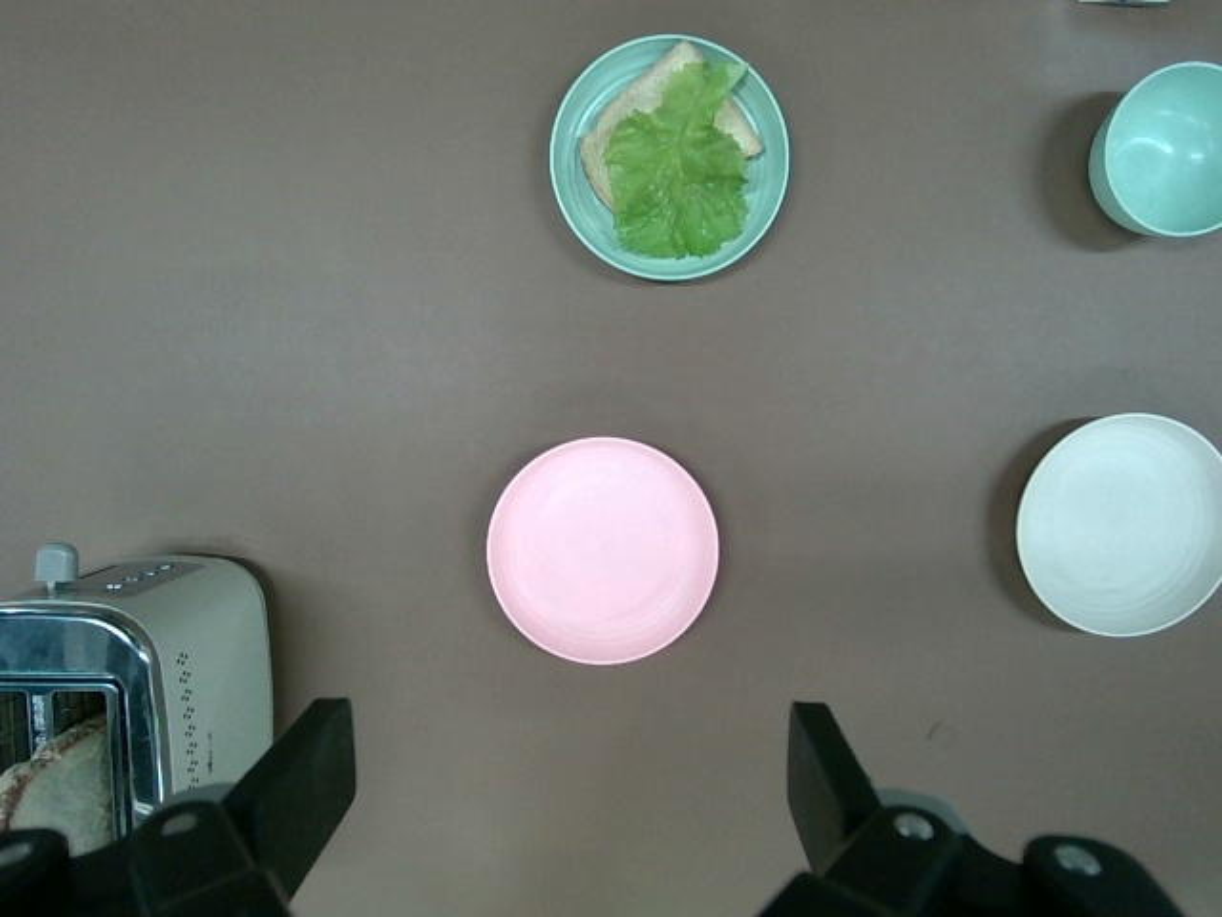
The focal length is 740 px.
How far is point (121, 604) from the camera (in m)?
0.496
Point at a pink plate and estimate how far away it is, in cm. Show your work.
Position in the image: (604, 530)
Edges: (487, 551), (716, 551)
Apparent size = 716 − 487 = 229 px
Real size ≈ 19.9 cm
Depth = focal length × real size / apparent size = 740 × 19.9 / 229 = 64.3 cm
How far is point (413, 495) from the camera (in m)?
0.654
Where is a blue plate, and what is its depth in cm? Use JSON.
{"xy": [625, 62], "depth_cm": 60.9}
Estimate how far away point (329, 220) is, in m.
0.631
